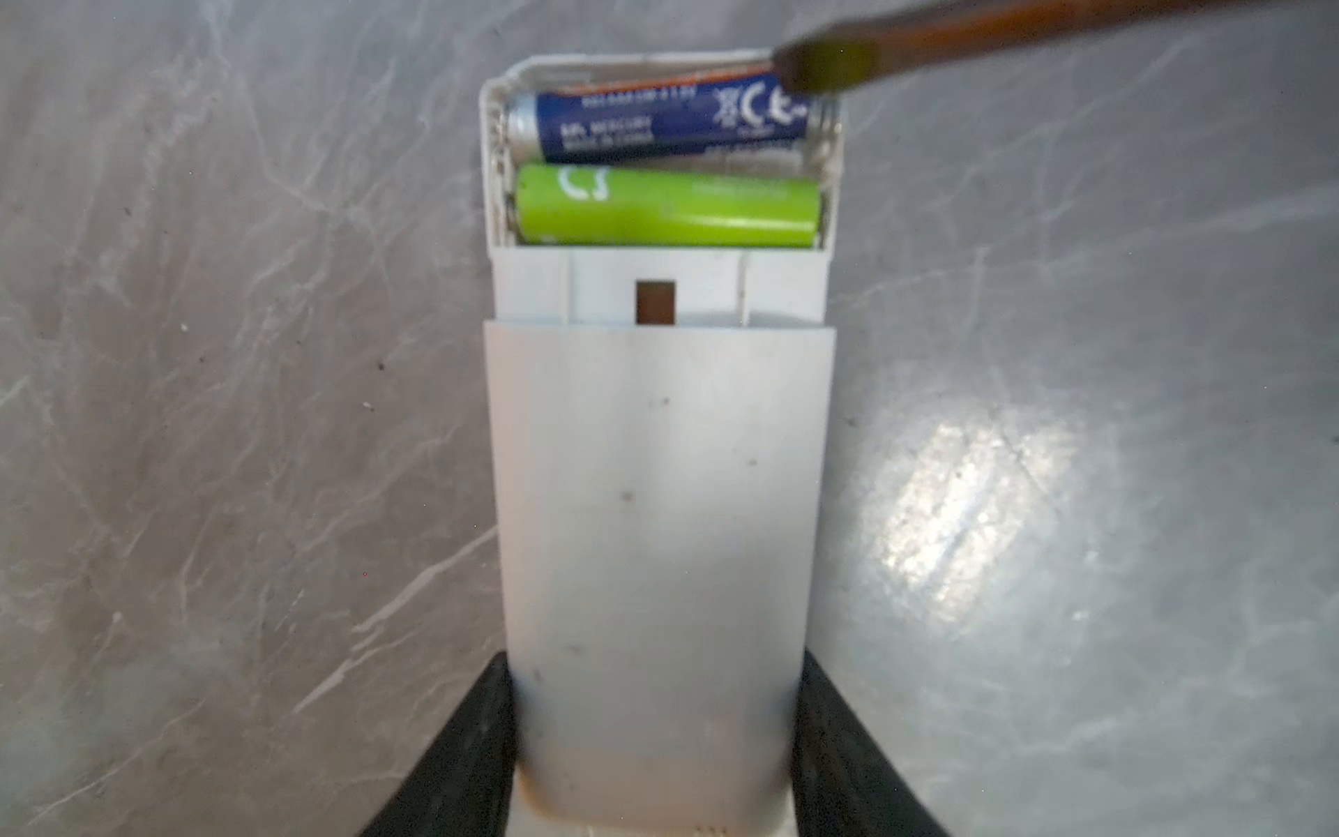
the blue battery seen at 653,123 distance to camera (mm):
67
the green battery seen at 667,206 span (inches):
1.8
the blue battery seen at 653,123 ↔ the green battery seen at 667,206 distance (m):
0.011
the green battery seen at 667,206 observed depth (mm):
68
